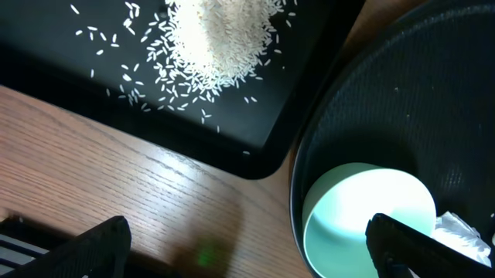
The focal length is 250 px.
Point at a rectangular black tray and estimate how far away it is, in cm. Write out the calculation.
Pixel: (46, 53)
Edges: (17, 89), (316, 89)
Size in pixels = 316 − 17 = 299 px
Physical size ≈ 22.3 cm
Depth = focal length × physical size / size in pixels = 250 × 22.3 / 299 = 18.6 cm
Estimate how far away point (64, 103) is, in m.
0.192
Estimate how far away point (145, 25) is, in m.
0.205
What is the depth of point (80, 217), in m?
0.253
